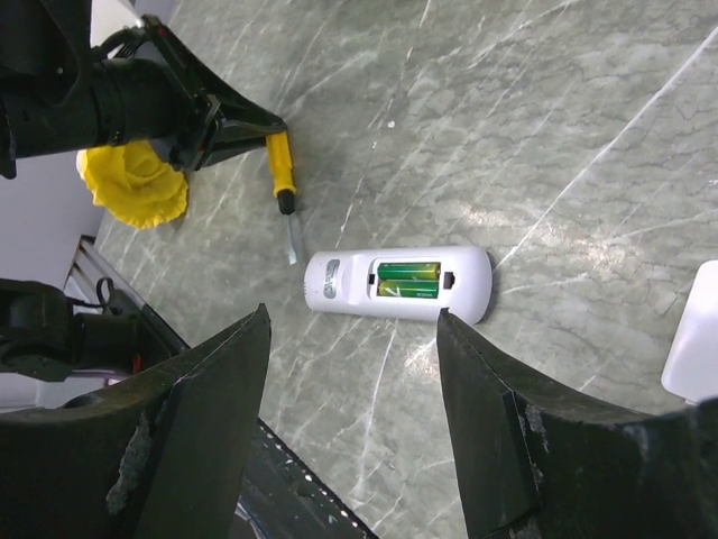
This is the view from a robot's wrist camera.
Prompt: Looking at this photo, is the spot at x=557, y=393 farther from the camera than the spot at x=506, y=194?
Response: No.

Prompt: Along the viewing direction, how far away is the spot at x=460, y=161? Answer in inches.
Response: Approx. 11.2 in.

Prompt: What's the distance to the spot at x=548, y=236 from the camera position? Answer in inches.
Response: Approx. 9.4 in.

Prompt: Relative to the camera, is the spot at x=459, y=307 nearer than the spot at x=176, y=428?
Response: No.

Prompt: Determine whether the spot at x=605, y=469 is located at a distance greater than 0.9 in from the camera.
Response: Yes.

